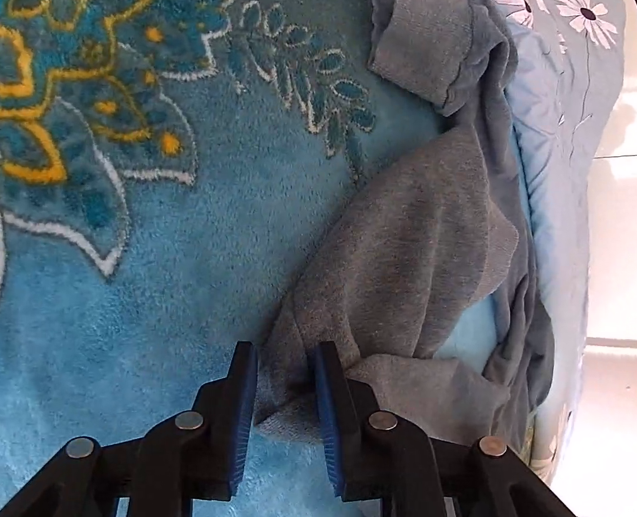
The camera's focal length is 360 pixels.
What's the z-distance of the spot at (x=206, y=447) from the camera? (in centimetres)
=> 7.1 cm
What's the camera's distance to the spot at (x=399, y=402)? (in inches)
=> 7.0 in
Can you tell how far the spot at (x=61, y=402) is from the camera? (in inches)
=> 3.1 in
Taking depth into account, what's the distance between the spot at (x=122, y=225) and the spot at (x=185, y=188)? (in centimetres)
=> 2.5 cm
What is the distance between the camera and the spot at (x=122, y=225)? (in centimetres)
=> 9.6 cm
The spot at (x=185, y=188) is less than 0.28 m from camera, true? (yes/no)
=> Yes
